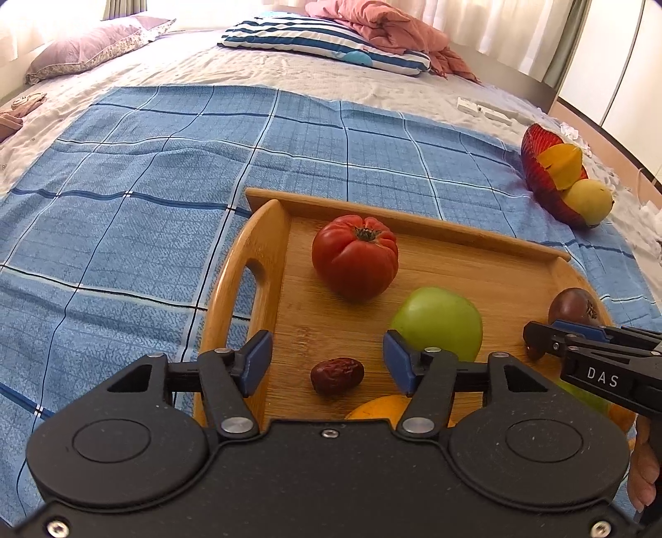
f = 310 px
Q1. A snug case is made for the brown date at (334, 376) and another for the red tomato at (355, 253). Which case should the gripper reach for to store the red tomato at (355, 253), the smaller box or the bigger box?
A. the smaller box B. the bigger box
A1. B

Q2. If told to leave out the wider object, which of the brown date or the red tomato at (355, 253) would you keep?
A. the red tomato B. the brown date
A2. B

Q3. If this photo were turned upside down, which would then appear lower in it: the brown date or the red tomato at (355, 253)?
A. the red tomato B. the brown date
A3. A

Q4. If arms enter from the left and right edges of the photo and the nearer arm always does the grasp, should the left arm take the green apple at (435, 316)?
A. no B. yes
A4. A

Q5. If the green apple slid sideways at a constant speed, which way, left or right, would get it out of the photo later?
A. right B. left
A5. B

